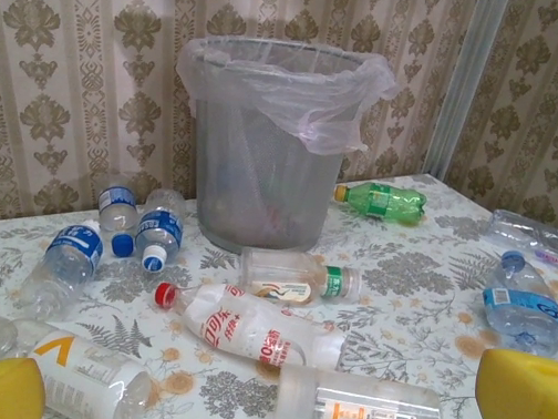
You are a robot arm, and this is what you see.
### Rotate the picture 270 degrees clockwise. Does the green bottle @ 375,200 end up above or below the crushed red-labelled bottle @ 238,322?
above

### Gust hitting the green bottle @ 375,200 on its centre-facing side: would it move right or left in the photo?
right

